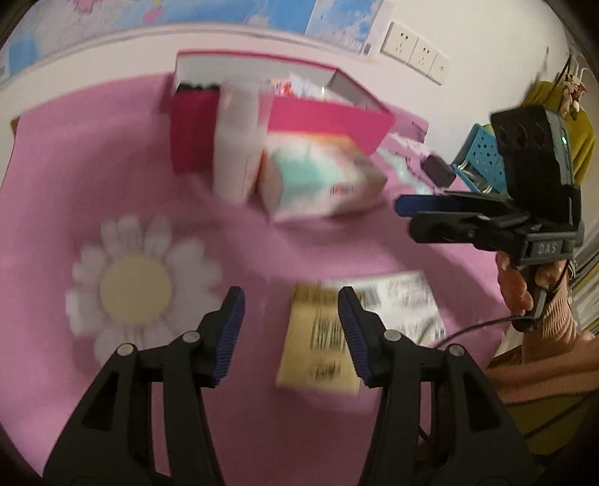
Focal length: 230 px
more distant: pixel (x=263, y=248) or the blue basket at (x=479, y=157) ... The blue basket at (x=479, y=157).
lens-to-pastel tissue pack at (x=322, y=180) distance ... 7.6 inches.
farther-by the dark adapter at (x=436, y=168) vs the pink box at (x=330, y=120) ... 5.1 inches.
